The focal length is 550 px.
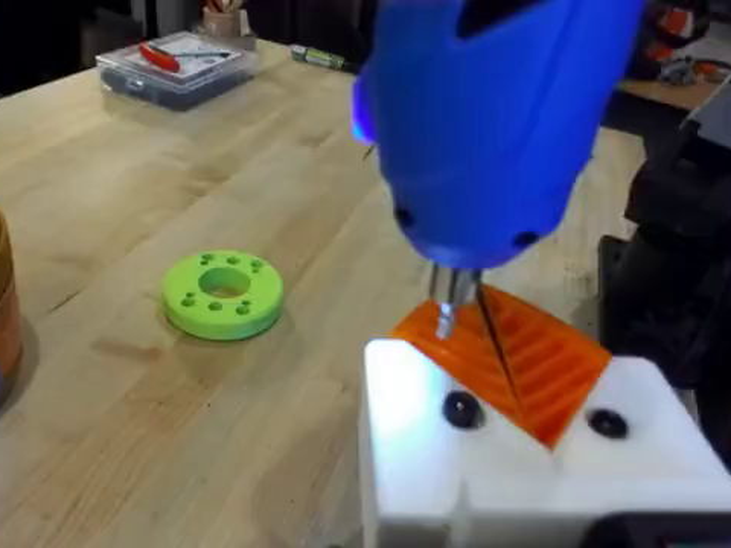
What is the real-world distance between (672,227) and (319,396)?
28.9 centimetres

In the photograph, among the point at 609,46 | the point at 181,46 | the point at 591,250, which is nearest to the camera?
the point at 609,46

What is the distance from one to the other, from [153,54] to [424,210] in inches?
28.02

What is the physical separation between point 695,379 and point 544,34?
1.420 ft

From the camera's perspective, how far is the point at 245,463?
31.3cm

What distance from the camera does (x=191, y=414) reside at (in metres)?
0.333

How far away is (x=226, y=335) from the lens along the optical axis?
381 mm

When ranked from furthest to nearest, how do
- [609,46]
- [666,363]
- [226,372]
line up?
[666,363] → [226,372] → [609,46]

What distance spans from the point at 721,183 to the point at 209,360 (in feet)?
1.244

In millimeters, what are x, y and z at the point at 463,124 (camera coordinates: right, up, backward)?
(17, 26, -98)

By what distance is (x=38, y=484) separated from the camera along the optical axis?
0.921 ft

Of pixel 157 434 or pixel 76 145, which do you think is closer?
pixel 157 434

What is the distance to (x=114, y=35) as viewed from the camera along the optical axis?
2.226 metres

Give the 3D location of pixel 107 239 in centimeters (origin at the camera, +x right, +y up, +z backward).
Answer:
(-21.8, 2.9, -45.9)

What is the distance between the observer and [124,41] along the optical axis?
224.1 centimetres

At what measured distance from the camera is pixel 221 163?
23.78 inches

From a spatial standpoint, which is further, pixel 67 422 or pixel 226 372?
pixel 226 372

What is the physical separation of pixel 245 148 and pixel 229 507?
449 mm

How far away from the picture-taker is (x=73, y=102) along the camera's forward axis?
66.5 cm

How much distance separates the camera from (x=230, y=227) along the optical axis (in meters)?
0.505

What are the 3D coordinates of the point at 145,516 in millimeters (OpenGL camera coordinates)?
(-113, -124, -278)

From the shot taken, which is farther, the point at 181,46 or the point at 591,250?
the point at 181,46

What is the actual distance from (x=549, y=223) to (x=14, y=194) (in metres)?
0.519
